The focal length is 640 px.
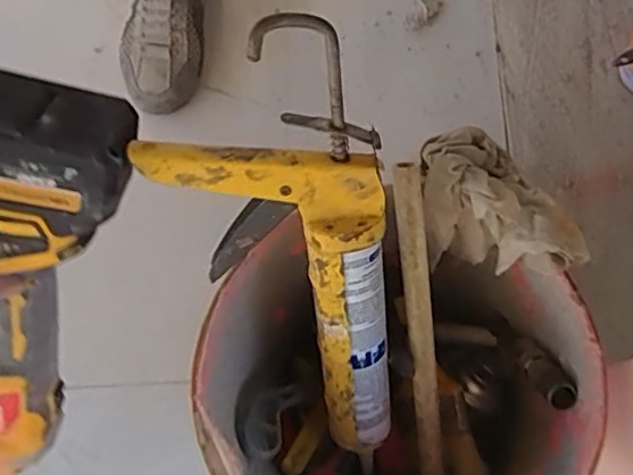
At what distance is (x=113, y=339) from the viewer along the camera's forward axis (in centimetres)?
77.0

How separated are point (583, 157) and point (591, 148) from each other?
0.053 feet

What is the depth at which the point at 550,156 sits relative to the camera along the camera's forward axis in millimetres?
789

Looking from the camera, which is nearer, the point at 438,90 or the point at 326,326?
the point at 326,326

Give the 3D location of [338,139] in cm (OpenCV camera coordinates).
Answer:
(1.4, -5.9, 38.6)

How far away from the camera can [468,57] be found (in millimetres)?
851

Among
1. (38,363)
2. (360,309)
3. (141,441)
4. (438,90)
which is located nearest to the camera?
(360,309)

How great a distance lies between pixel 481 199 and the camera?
43.9 centimetres

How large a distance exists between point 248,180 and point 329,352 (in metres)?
0.152

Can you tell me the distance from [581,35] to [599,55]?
38mm

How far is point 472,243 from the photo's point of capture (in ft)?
1.560

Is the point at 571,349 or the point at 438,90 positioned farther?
the point at 438,90

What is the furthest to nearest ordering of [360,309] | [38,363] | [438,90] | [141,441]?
[438,90] → [141,441] → [38,363] → [360,309]

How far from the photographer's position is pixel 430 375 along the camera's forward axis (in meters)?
0.511

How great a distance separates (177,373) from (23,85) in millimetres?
448

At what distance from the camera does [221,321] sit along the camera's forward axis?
0.468m

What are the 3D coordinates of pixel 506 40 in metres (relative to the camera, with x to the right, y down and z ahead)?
(0.262, -0.272, 0.852)

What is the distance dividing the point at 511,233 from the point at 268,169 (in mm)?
185

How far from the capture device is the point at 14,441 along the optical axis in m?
0.523

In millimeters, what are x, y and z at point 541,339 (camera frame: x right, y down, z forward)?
(192, 87, 522)

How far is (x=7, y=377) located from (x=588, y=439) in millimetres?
415

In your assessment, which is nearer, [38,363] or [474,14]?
[38,363]

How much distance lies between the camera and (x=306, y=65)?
873mm
